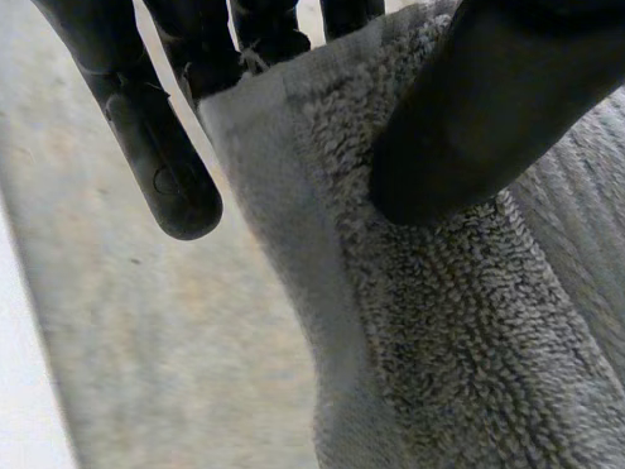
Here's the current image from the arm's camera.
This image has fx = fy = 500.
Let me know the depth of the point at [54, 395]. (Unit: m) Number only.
0.562
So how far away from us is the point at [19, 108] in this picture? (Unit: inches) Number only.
23.6
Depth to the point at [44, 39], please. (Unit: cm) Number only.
61.0
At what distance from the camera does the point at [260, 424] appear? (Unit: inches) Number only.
22.5
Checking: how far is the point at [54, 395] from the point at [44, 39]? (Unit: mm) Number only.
420
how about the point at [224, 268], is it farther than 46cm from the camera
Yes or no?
Yes.
